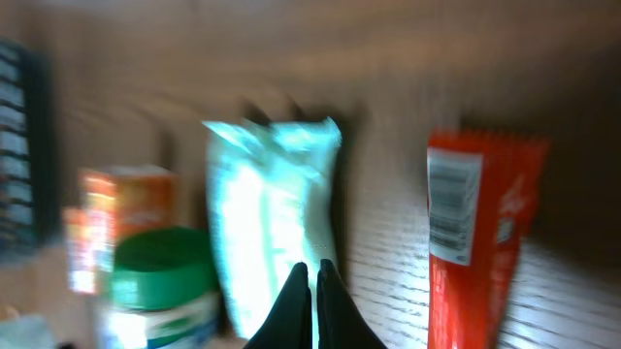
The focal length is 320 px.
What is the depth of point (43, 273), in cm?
70.2
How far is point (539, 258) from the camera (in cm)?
9.7
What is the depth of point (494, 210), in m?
0.09
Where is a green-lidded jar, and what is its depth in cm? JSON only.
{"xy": [162, 296], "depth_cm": 17.1}
